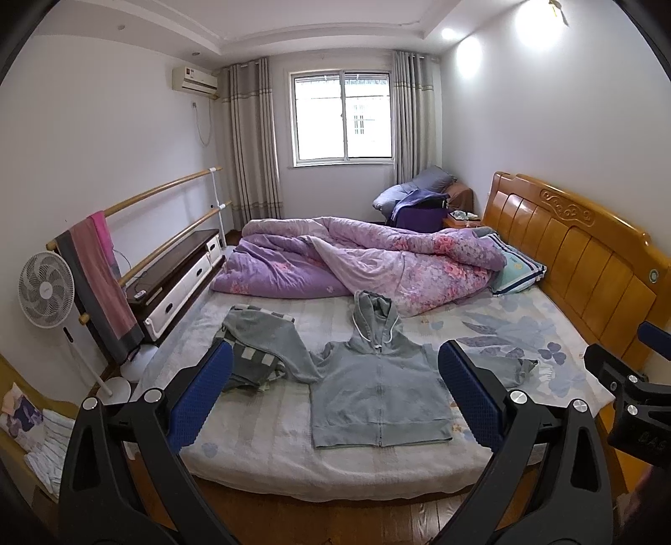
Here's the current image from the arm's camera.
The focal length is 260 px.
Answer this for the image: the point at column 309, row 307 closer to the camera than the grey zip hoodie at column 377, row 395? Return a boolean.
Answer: false
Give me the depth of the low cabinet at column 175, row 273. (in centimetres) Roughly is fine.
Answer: Roughly 196 centimeters.
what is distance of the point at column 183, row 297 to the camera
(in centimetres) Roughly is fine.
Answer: I'd estimate 198 centimeters.
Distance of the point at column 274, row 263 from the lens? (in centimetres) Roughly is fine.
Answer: Maybe 151 centimeters.
